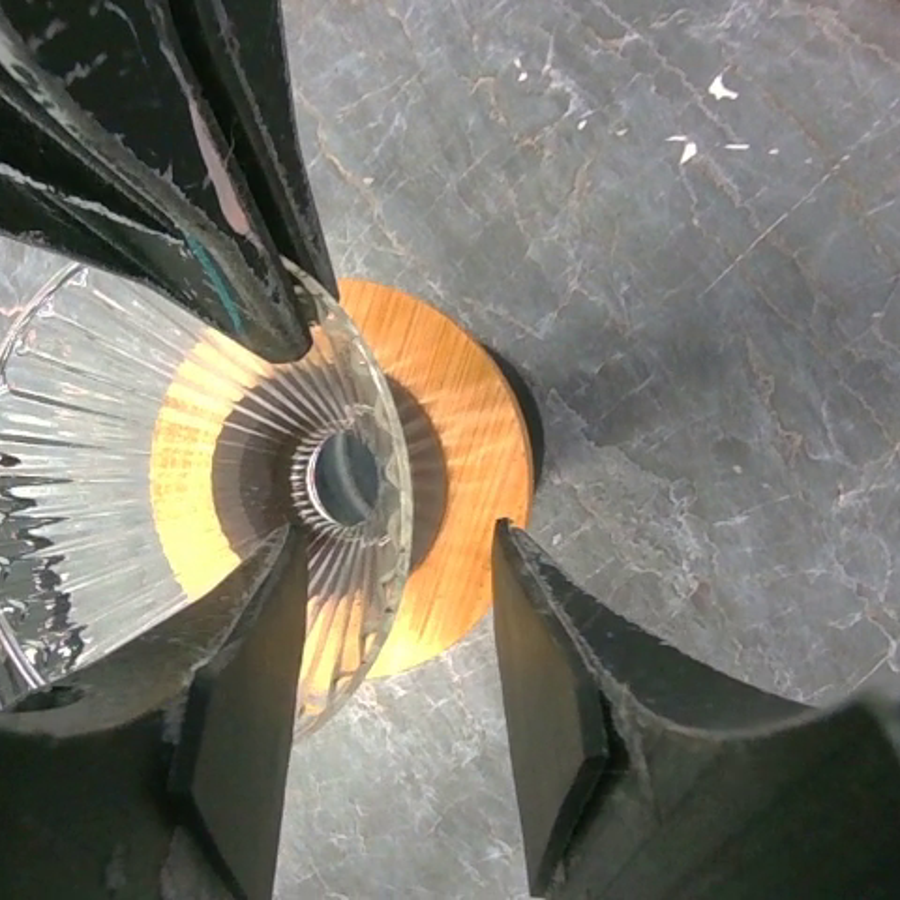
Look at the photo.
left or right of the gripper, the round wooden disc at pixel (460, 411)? right
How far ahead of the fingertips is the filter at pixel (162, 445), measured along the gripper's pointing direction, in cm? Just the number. 4.7
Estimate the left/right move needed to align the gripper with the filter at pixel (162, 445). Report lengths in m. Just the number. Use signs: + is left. 0.060
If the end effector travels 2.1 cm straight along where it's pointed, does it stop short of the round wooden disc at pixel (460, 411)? yes
